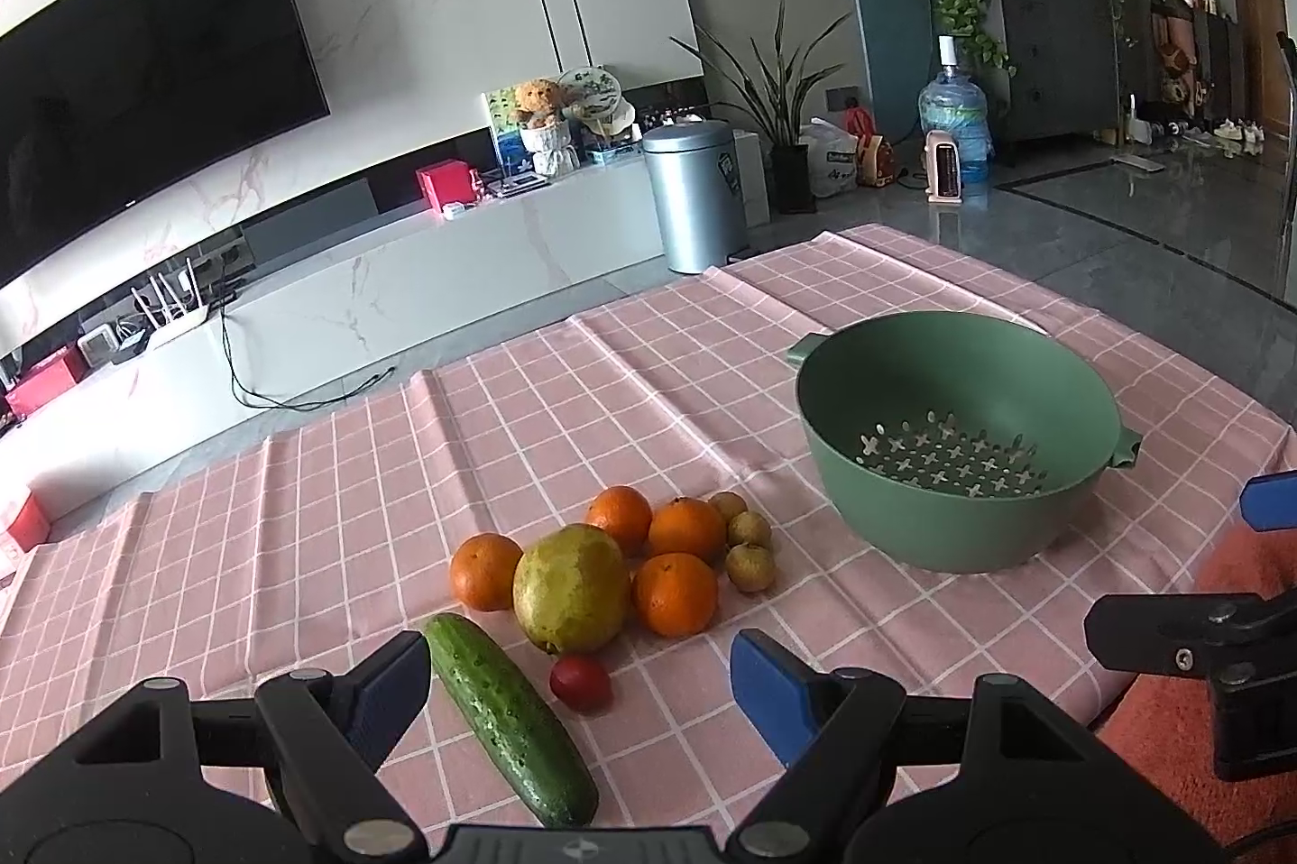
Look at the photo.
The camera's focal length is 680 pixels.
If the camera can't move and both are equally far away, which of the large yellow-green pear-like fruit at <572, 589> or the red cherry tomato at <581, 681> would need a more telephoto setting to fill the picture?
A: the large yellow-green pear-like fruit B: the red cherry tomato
B
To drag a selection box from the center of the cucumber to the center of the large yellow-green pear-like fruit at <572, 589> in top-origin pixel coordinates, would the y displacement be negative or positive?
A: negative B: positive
A
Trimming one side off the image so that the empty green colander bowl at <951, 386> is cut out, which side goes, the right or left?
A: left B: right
B
